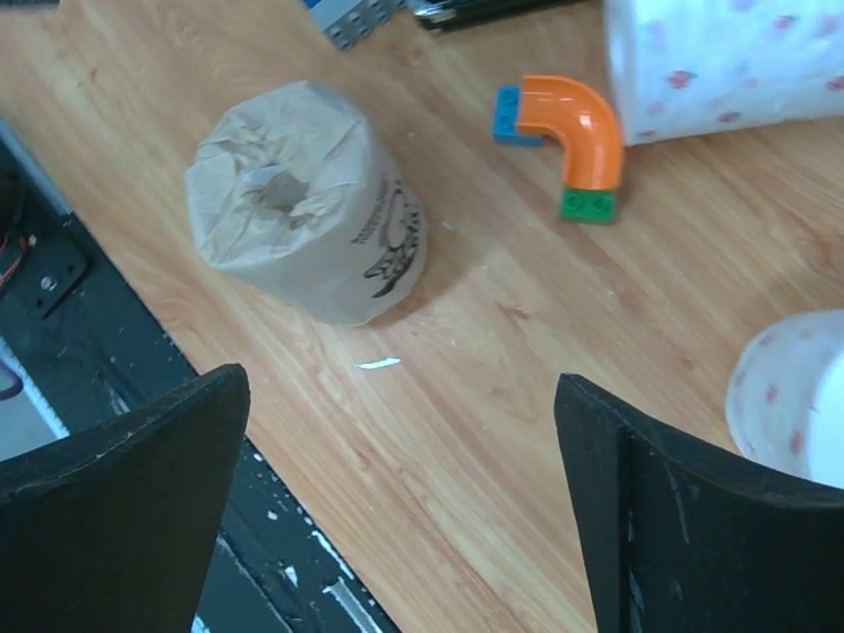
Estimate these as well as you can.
### Is a small leftward camera yaw a good way to centre the orange curved brick seen at (565, 111)?
a: no b: yes
a

### From the camera's view, is it untrue that the orange curved brick seen at (565, 111) is not to the left of the white roll seen at (724, 65)?
a: yes b: no
a

### If someone looks at a mirrored copy of this photo, which side, left or right, should they search for the white roll seen at (724, 65)?
a: left b: right
a

### Trimming the image upward from its lower edge, which of the tan paper-wrapped roll seen at (305, 207) or the white roll seen at (724, 65) is the last to be trimmed off?
a: the white roll b: the tan paper-wrapped roll
a

